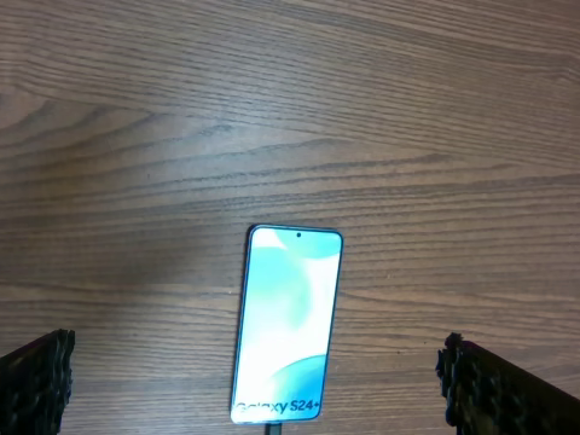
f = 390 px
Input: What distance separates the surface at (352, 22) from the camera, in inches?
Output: 11.7 in.
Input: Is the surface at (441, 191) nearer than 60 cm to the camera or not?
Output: Yes.
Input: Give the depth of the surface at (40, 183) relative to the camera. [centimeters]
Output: 24.3 cm.
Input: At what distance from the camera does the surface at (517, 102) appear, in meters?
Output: 0.357 m.
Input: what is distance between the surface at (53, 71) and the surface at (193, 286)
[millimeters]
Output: 171 mm.
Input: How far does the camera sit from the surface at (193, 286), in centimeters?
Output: 28.5 cm.
